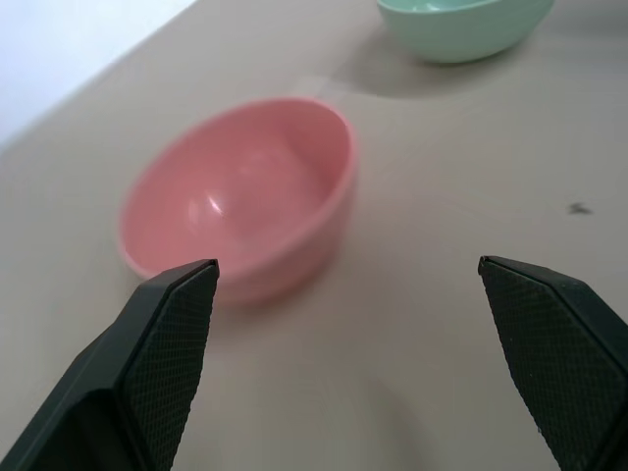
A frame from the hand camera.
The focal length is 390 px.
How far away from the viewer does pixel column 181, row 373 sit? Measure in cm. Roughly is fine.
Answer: Looks like 7 centimetres.
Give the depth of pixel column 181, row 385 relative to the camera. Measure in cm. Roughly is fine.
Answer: 7 centimetres or so.
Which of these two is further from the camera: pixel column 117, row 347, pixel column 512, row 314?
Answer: The more distant is pixel column 512, row 314.
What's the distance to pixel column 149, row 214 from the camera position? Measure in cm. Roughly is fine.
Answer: That's 24 centimetres.
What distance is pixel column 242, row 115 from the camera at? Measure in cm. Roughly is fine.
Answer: The depth is 27 centimetres.
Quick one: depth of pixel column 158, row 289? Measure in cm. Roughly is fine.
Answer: About 7 centimetres.
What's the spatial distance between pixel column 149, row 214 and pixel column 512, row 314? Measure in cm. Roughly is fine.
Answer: My estimate is 22 centimetres.
